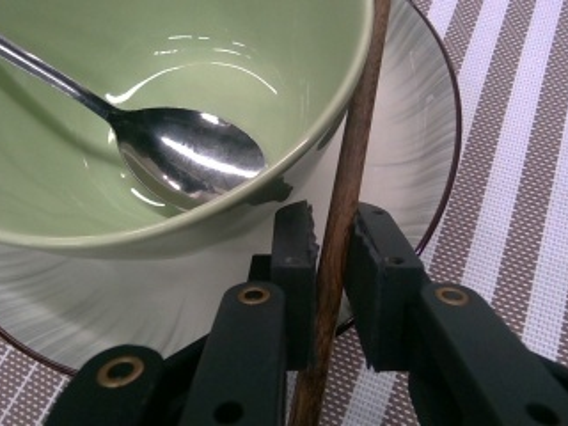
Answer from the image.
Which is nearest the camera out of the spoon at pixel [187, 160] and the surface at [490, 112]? spoon at pixel [187, 160]
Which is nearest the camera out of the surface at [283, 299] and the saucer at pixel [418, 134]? surface at [283, 299]
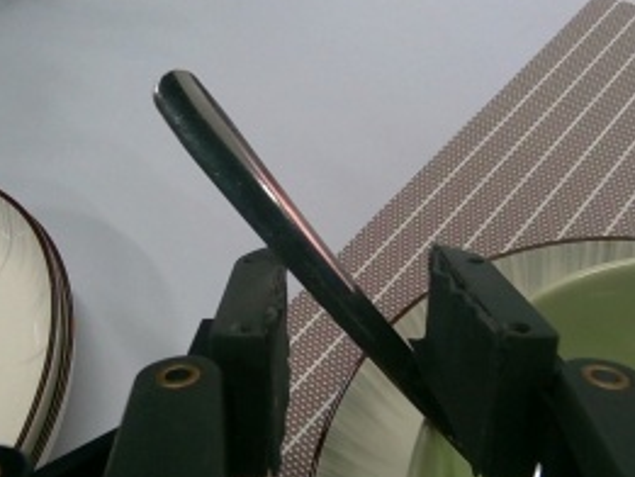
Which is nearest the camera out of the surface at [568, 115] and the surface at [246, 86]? surface at [568, 115]
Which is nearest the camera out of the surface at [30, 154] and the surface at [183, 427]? surface at [183, 427]
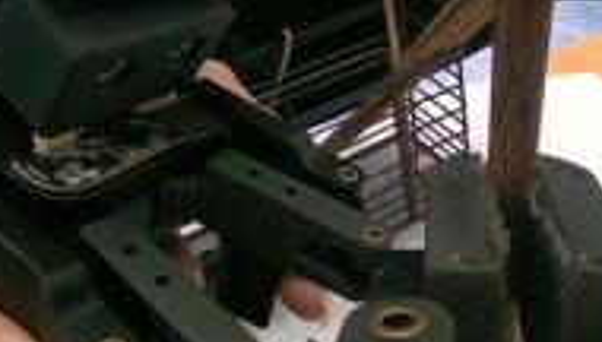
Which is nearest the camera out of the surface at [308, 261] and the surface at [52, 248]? surface at [52, 248]
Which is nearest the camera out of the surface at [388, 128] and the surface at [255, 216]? surface at [255, 216]
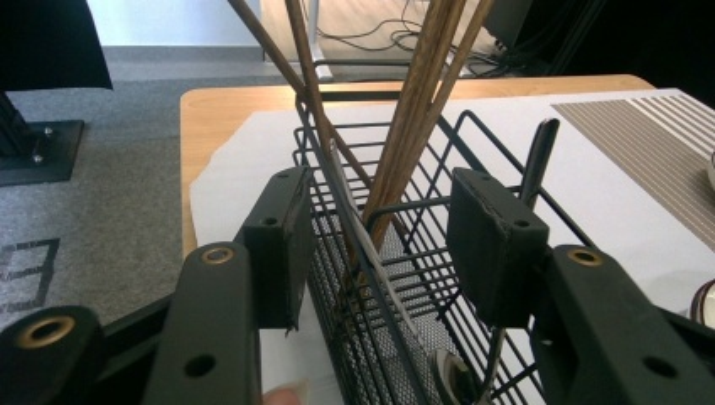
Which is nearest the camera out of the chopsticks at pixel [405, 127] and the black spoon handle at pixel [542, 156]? black spoon handle
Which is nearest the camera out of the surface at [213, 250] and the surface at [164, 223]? surface at [213, 250]
